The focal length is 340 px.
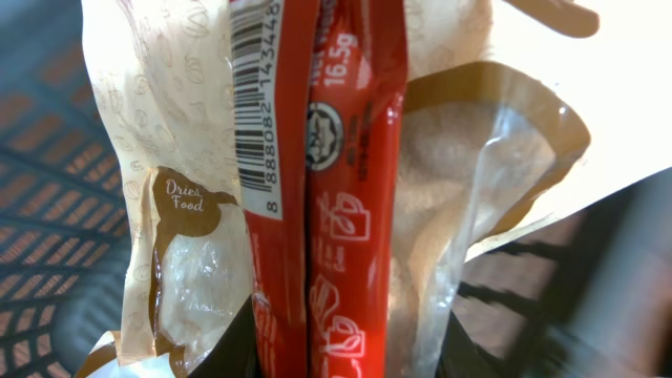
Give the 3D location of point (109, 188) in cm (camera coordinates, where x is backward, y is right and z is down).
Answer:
(-26.7, -17.9, -0.1)

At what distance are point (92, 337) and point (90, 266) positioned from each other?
0.230 feet

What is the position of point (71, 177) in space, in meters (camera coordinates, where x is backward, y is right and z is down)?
(-0.226, -0.178, -0.008)

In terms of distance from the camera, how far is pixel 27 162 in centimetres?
18.9

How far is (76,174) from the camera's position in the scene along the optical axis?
227mm

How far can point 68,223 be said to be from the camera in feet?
0.84

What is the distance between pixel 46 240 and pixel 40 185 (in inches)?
2.49

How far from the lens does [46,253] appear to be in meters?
0.26

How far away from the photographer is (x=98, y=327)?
1.077 ft

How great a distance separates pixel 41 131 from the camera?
0.600 ft

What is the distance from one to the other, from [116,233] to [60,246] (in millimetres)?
57

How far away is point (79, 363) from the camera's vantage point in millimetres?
313

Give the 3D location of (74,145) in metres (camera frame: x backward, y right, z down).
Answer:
(-0.208, -0.162, -0.027)

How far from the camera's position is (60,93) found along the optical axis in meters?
0.18

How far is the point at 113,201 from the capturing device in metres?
0.29
